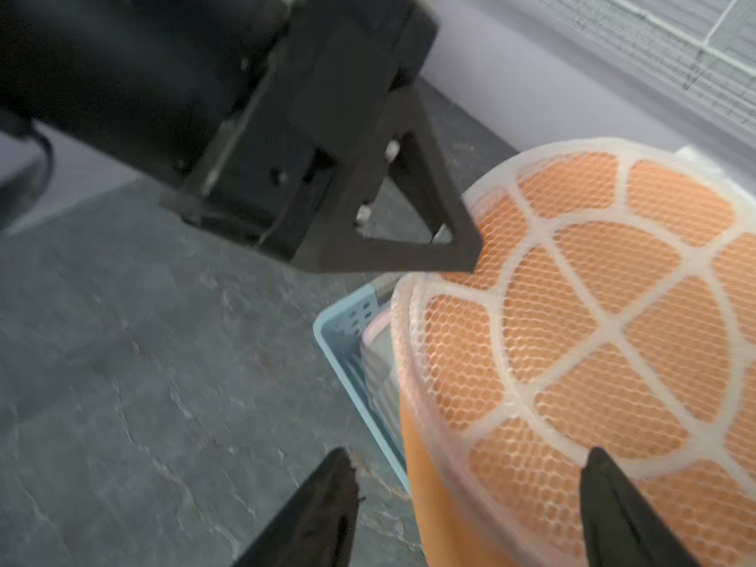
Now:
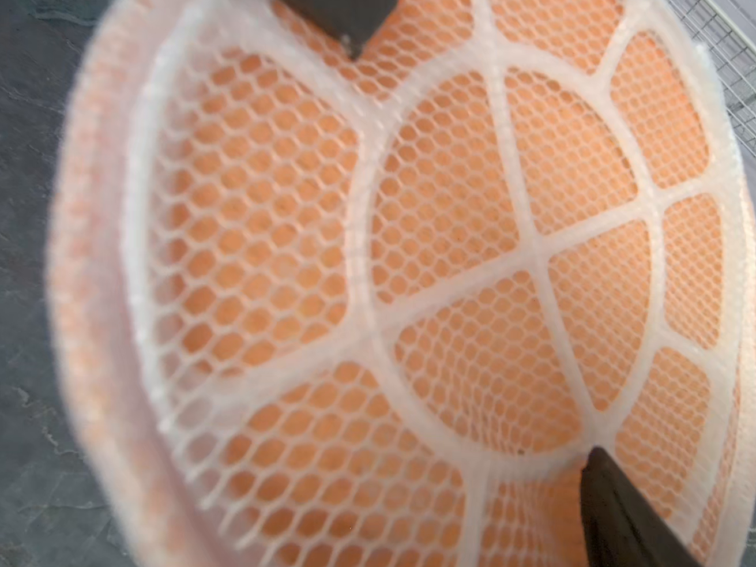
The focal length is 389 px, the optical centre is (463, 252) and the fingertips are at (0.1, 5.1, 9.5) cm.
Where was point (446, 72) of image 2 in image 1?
[520, 255]
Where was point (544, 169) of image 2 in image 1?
[602, 272]
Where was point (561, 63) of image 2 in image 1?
[587, 210]
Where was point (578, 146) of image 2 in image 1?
[621, 251]
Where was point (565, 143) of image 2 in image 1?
[612, 253]
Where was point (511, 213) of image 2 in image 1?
[584, 310]
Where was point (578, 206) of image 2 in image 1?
[635, 284]
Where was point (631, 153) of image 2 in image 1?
[664, 237]
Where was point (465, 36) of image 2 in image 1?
[523, 231]
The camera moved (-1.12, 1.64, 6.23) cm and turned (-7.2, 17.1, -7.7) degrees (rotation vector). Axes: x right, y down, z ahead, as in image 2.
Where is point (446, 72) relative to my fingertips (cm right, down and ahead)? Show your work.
Match in image 1: (520, 255)
Lens distortion: small, but non-square pixels can throw off triangulation
Depth: about 8.4 cm
Right of the camera: about -0.4 cm
Down from the camera: about -3.6 cm
From the fingertips = (right, down, depth) - fingertips = (-0.4, -3.6, 8.4) - (0.1, 5.1, 9.5) = (-0.5, -8.7, -1.1) cm
Is that point where the fingertips would close? no
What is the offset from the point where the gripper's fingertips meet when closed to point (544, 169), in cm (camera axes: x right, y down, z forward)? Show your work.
Match in image 1: (602, 272)
Lens distortion: small, but non-square pixels can throw off triangulation
Depth: about 9.6 cm
Right of the camera = (x - centre x) * depth / focal length = (544 - 463) * 9.6 / 389 = 2.0 cm
Down from the camera = (y - centre y) * depth / focal length = (169 - 252) * 9.6 / 389 = -2.0 cm
From the fingertips = (right, down, depth) - fingertips = (2.0, -2.0, 9.6) - (0.1, 5.1, 9.5) = (1.9, -7.1, 0.1) cm
Is that point where the fingertips would close? no
